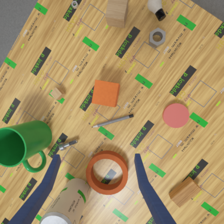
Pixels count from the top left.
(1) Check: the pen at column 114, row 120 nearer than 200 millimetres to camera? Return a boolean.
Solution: false
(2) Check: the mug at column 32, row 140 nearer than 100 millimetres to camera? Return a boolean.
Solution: false
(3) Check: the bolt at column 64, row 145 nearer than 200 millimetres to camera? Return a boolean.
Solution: false
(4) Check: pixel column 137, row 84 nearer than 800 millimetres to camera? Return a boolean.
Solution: true
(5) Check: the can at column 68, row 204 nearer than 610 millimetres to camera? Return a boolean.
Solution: true
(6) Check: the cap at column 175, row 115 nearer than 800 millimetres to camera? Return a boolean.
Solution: true
